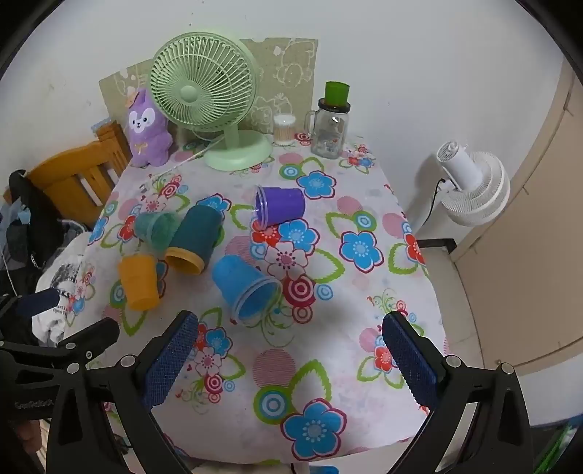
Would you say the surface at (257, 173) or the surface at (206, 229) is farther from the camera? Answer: the surface at (257, 173)
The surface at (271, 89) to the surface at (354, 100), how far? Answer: about 230 mm
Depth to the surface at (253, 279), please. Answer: about 266 mm
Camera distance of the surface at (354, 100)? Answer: about 507 mm
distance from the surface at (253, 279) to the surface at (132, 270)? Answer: about 190 mm
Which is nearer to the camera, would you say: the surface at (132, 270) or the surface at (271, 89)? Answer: the surface at (132, 270)
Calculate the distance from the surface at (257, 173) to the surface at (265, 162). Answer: about 46 mm
